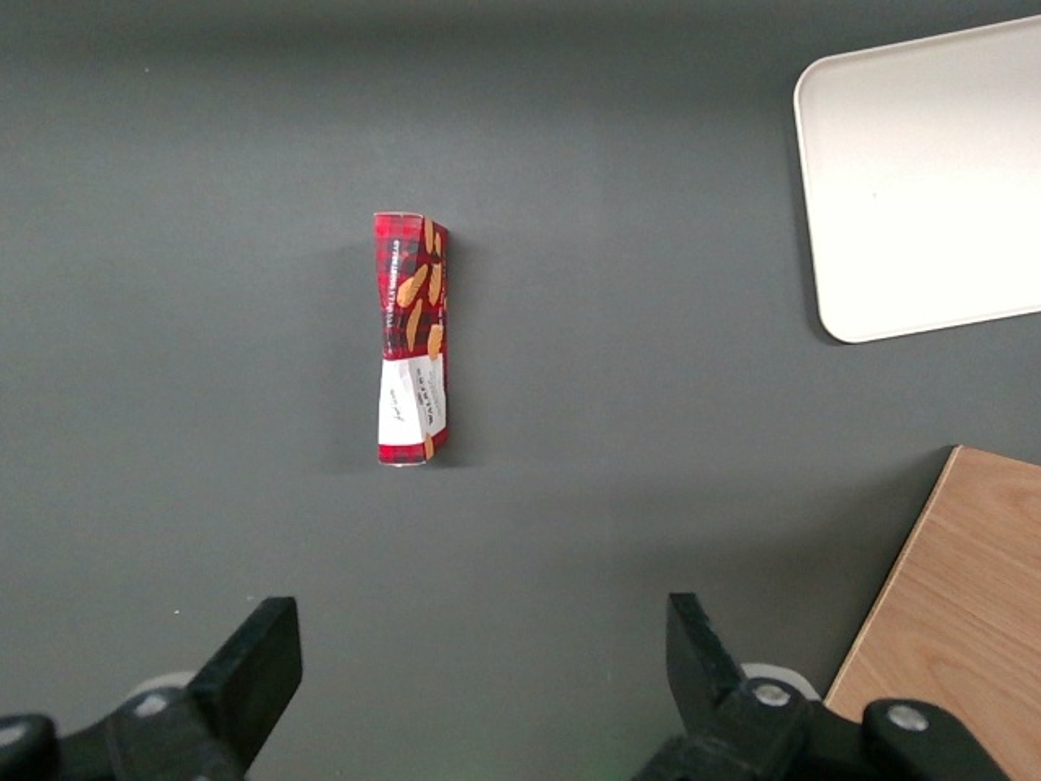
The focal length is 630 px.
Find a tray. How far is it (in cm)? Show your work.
Pixel: (927, 179)
Edge pixels: (914, 42), (949, 328)
Size in pixels = sqrt((949 - 914)^2 + (328 - 42)^2) = 288 px
Actual size: about 26.8 cm
Distance = focal length * actual size / size in pixels = 630 * 26.8 / 288 = 58.6 cm
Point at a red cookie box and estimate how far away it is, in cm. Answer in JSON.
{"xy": [410, 339], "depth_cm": 54.6}
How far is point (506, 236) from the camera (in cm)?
61.5
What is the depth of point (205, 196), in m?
0.62
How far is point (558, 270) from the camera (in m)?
0.62
